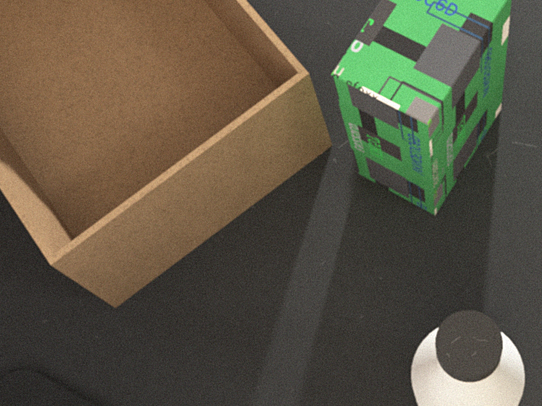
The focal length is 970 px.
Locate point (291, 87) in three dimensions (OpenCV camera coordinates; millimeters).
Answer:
(13, -73, 611)

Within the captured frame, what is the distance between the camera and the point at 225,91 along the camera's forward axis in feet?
2.460

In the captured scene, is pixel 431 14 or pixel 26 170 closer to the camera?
pixel 431 14

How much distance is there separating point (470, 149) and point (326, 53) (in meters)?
0.142

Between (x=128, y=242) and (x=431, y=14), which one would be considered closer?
(x=431, y=14)

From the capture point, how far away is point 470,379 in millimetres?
432

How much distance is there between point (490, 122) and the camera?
696mm

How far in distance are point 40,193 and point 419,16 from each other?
32.5 cm

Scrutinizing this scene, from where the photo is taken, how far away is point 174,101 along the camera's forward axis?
2.478 ft

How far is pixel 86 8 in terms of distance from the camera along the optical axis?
0.798 meters

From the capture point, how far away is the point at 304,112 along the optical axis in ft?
2.133

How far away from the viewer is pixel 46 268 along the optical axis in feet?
2.403

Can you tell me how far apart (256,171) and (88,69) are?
19.0 centimetres

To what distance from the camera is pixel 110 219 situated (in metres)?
0.603

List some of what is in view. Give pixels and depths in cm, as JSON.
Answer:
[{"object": "box", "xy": [423, 90], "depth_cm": 54.4}, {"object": "bottle", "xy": [467, 367], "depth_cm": 42.5}]

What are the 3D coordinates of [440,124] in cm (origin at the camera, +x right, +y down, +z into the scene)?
(9.9, -4.6, 56.3)

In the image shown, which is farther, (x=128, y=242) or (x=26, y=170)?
(x=26, y=170)

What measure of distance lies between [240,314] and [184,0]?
264mm
